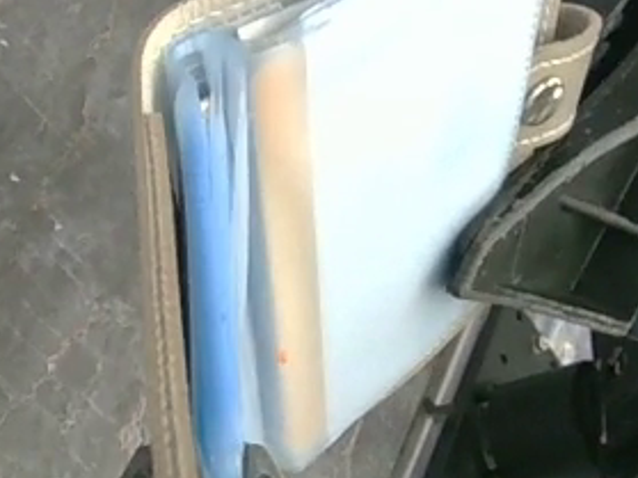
1. Can you tell how far the point at column 474, row 405 is from the camera? Answer in centimetres.
51.5
2. Camera-to-point at column 335, row 469 range? Answer in centimetres.
43.6
3. If you measured straight from the point at column 163, row 181 to the point at column 474, row 405 with a ruler, what would you get? Answer in centimetres.
42.7
4. depth of the point at column 577, row 126
Answer in centimetres.
20.7
5. Please estimate how far the point at column 458, row 126 lies from the point at column 330, row 335. Answer in centimetres.
4.0
6. The point at column 163, row 181 is how far from the camera? Answer in centimetres.
11.0
7. How far back from the lens is the point at column 485, row 460? Answer in centimetres.
50.3
